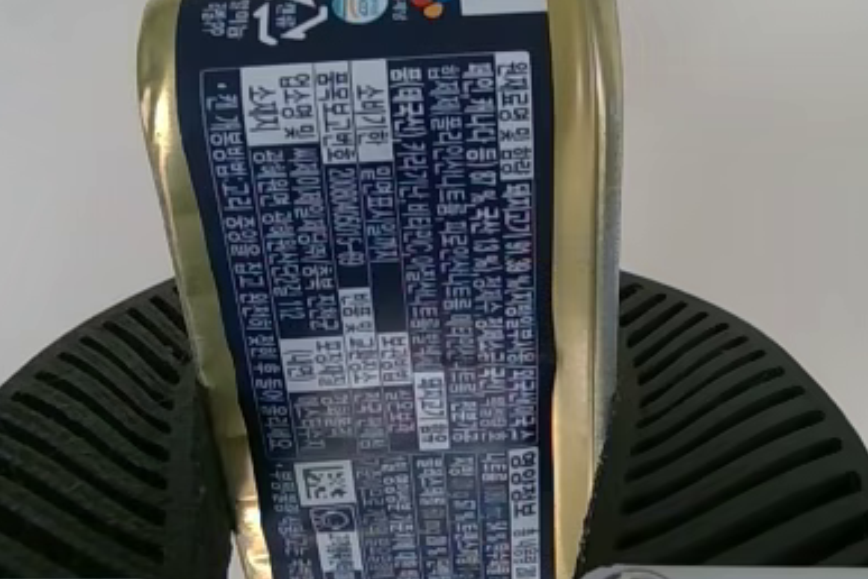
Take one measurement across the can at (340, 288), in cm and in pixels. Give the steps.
Actual size ≈ 4.7 cm
Opposite edges: (183, 305), (618, 259)
Apparent size = √((618 - 183)² + (305 - 259)²) = 437 px
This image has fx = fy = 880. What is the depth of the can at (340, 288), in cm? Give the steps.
Distance from the camera = focal length × actual size / apparent size = 880 × 4.7 / 437 = 9.5 cm
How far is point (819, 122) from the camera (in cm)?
24.0
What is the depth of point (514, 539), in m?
0.107
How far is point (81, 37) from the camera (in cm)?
22.7
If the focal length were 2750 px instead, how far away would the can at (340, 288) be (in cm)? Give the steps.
Distance from the camera = focal length × actual size / apparent size = 2750 × 4.7 / 437 = 29.6 cm
